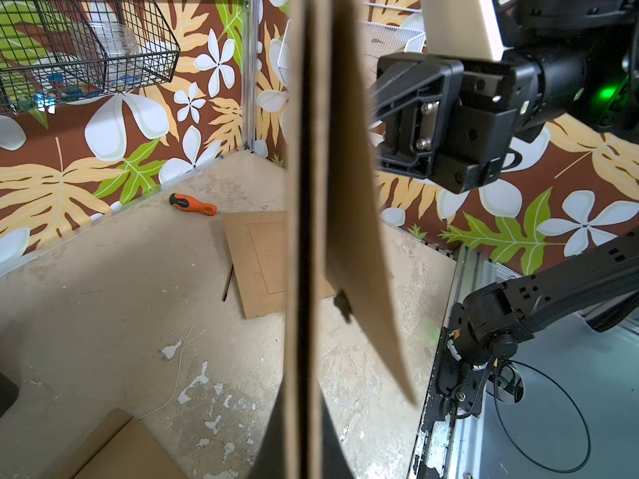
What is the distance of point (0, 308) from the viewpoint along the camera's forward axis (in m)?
0.397

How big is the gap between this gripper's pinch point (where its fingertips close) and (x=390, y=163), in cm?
14.1

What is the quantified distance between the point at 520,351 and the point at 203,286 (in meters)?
0.629

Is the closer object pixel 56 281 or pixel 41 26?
pixel 41 26

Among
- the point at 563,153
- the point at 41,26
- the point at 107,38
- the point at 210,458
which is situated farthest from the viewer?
the point at 563,153

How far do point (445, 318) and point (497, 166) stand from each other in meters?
0.469

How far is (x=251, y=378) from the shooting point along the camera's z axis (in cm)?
41.5

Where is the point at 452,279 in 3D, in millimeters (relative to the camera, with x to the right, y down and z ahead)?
(311, 87, 658)

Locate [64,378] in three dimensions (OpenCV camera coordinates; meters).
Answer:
(-0.360, 0.184, 0.358)

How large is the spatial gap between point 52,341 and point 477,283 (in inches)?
32.58

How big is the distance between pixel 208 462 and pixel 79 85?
514 millimetres

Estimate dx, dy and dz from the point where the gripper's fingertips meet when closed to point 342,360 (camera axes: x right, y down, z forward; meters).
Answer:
(0.044, 0.144, 0.370)

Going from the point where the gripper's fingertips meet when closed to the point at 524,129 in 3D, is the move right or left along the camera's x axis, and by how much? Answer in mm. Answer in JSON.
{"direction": "right", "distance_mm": 159}

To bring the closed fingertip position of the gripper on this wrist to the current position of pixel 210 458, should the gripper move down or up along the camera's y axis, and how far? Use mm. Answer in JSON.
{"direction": "down", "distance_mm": 215}

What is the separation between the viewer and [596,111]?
0.207m

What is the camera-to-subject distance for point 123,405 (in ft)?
1.162

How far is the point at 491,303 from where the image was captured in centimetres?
44.1

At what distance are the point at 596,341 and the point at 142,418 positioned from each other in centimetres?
86.5

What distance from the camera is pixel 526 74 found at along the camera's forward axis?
5.68 inches

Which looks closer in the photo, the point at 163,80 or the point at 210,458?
the point at 210,458

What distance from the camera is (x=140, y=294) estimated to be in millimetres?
463

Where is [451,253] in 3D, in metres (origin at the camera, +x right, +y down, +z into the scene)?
(0.363, 0.035, 0.770)

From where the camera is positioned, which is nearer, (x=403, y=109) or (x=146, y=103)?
(x=403, y=109)

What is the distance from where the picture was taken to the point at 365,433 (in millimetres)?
402

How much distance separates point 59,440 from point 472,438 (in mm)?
571

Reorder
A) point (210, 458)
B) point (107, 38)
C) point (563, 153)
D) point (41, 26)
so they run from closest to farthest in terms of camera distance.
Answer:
point (210, 458) < point (41, 26) < point (107, 38) < point (563, 153)

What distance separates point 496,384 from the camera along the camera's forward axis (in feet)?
1.624
